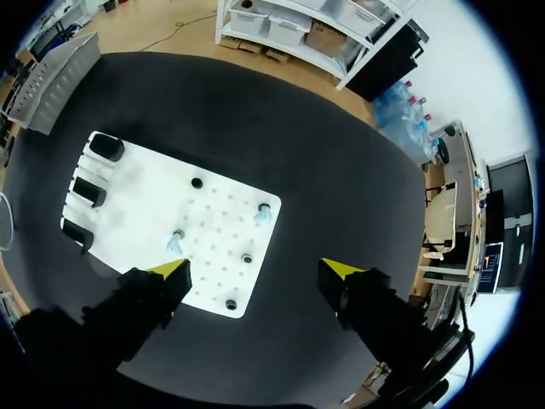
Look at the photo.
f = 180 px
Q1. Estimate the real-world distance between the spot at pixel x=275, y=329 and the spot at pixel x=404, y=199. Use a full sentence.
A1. A string stretched from the spot at pixel x=275, y=329 to the spot at pixel x=404, y=199 would measure 335 millimetres.

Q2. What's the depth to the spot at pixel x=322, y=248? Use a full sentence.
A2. Seen from the camera, the spot at pixel x=322, y=248 lies at a depth of 224 millimetres.

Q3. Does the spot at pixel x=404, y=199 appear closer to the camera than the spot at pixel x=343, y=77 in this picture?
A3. Yes

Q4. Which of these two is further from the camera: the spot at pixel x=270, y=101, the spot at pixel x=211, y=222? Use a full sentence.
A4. Of the two, the spot at pixel x=270, y=101 and the spot at pixel x=211, y=222, the farther is the spot at pixel x=270, y=101.

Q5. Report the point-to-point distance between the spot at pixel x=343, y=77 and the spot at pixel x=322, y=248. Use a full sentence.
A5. The spot at pixel x=343, y=77 and the spot at pixel x=322, y=248 sit about 1508 millimetres from each other.

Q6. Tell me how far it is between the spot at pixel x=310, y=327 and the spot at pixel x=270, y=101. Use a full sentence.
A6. Between the spot at pixel x=310, y=327 and the spot at pixel x=270, y=101, the distance is 336 millimetres.

